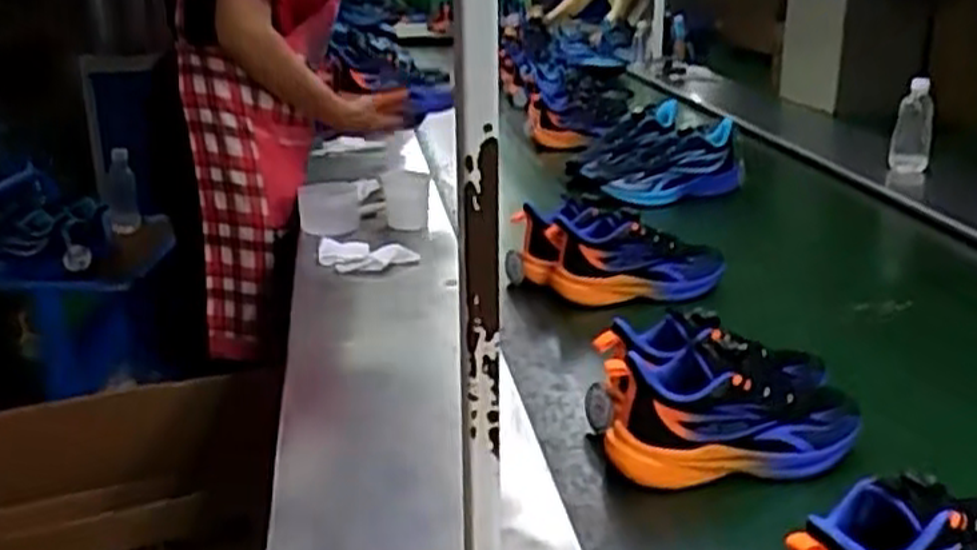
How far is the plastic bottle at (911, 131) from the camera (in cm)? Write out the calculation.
Edges: (921, 76), (905, 173)
Physical size: about 18.1 cm
Size in the image = sqrt((921 - 905)^2 + (173 - 76)^2) = 98 px
Focal length: about 950 px
Depth = focal length * physical size / size in the image = 950 * 18.1 / 98 = 175.5 cm
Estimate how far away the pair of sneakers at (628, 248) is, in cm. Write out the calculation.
Edges: (512, 216), (723, 271)
Physical size: about 28.8 cm
Size in the image = sqrt((723 - 512)^2 + (271 - 216)^2) = 218 px
Depth = focal length * physical size / size in the image = 950 * 28.8 / 218 = 125.5 cm
